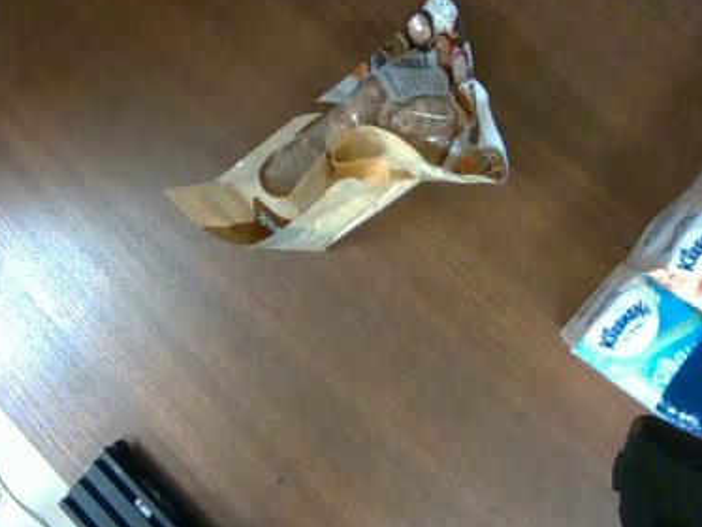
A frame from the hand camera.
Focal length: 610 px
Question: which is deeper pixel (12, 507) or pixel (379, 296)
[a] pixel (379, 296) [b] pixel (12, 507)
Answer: [b] pixel (12, 507)

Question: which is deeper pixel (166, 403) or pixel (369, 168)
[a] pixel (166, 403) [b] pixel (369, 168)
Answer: [a] pixel (166, 403)

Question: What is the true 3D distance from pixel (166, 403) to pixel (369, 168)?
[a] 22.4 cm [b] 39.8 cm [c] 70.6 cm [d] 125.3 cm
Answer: [a] 22.4 cm

